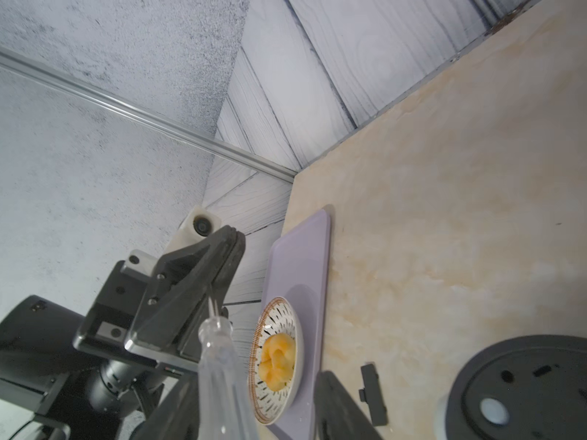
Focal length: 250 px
How much lateral travel brings the tool tip in line with the lilac tray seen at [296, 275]? Give it in centimetres.
6.8cm to the right

Estimate the camera's range to the lilac tray. Give it in centimetres.
48.7cm

